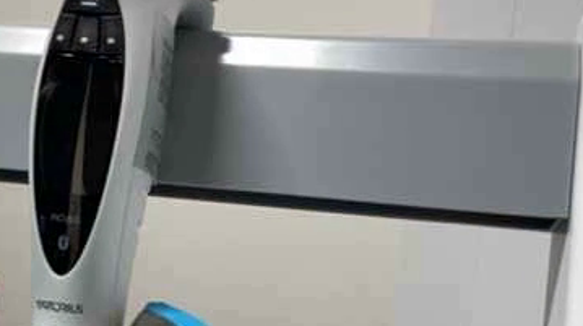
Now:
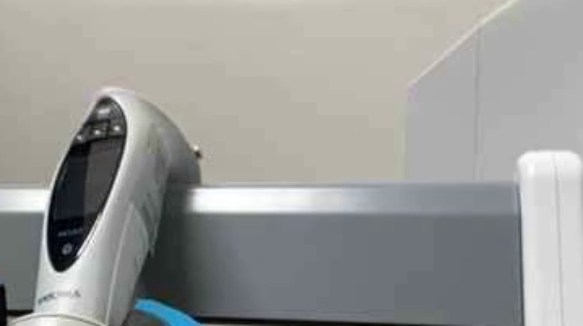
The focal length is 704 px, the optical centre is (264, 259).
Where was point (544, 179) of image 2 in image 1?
out of view
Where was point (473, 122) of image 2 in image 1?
[514, 10]
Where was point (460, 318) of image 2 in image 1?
[494, 206]
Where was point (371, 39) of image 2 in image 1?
out of view
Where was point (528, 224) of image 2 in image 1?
out of view
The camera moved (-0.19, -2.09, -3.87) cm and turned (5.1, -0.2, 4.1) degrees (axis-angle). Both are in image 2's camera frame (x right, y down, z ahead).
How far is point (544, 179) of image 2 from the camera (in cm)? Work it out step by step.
Match in image 1: out of view, so can't triangulate
Estimated depth ≈ 22.7 cm
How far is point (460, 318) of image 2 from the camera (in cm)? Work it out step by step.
Match in image 1: (494, 206)
Lens distortion: small
With the camera's turn undone = (494, 206) rotated by (-5.1, 0.2, -4.1) degrees = (494, 252)
Parallax in y = 252 - 318 = -66 px
Pixels from centre = 252 - 259 = -7 px
Depth = (focal length · move down - pixels from centre · move ahead) / parallax = (704 · (-2.09) - (-7) · (-3.87)) / (-66) = (-1471.36 - 27.09) / (-66) = -1498.45 / (-66) = 22.7 cm
